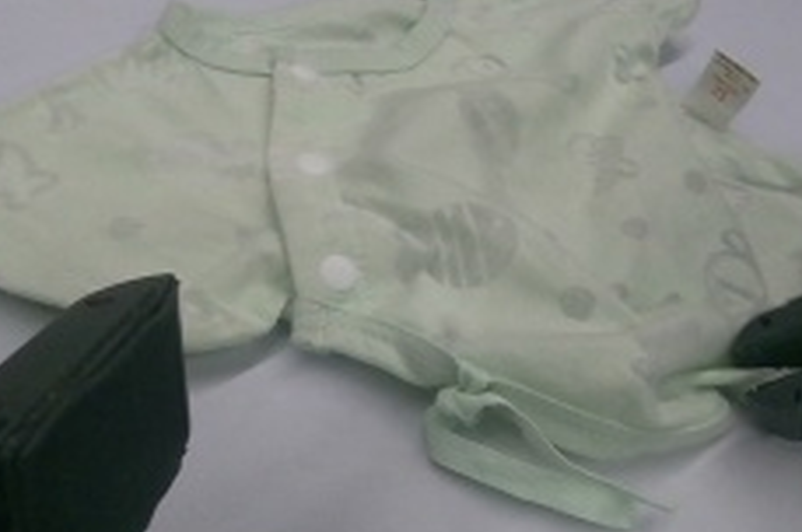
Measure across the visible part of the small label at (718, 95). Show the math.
Real span: about 2.3 cm
Opposite edges: (703, 119), (740, 64)
Span in the image = sqrt((740 - 703)^2 + (119 - 64)^2) = 66 px
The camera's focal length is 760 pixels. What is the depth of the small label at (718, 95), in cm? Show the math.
Distance = focal length * real span / span in the image = 760 * 2.3 / 66 = 26.5 cm
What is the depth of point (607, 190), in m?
0.239
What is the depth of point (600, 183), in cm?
24.2
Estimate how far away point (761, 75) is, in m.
0.335
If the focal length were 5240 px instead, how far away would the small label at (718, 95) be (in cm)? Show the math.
Distance = focal length * real span / span in the image = 5240 * 2.3 / 66 = 182.6 cm
